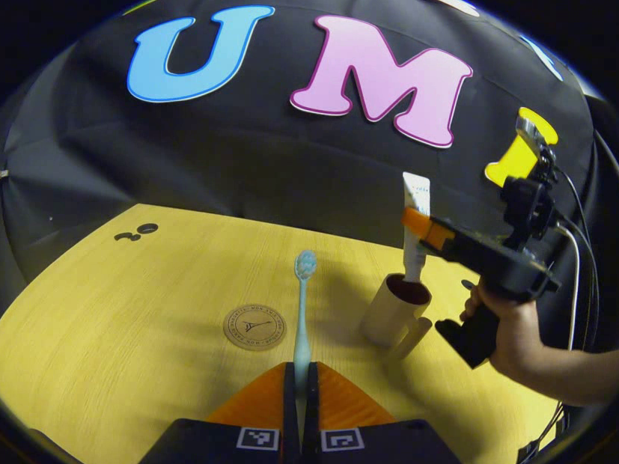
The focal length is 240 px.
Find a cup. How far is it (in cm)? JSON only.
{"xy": [394, 310], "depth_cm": 28.6}
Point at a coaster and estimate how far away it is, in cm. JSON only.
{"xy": [254, 326], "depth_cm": 31.3}
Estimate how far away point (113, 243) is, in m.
0.388
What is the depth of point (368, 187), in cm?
49.4
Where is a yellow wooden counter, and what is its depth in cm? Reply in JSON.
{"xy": [124, 339], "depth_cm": 23.4}
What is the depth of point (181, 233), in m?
0.470
